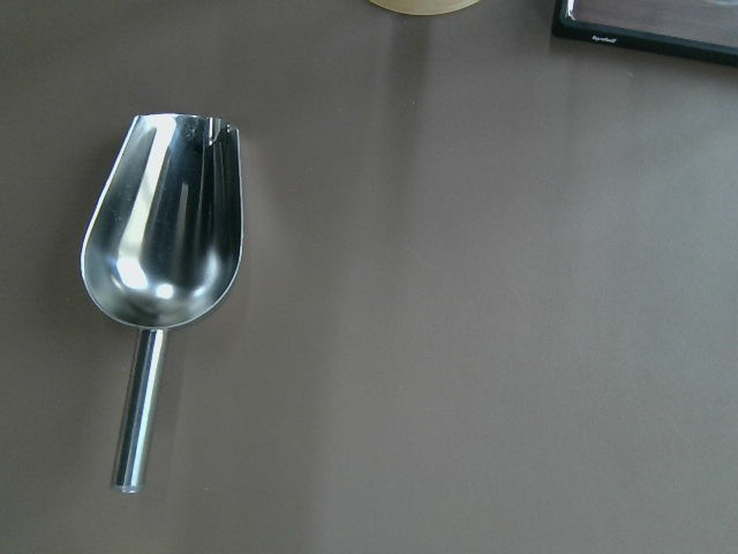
Find a scoop. Give the pixel, then the depth in mm. Write can't see it for anything that's not in the picture.
<167, 231>, 344mm
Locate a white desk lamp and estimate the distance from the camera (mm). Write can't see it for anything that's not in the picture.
can't see it
Are the camera and pixel <16, 293> more than 840mm apart? Write 1 for yes and 0 for no.
0
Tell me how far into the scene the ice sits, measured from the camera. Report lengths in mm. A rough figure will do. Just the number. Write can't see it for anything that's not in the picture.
can't see it
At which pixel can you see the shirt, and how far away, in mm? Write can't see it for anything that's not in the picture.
can't see it
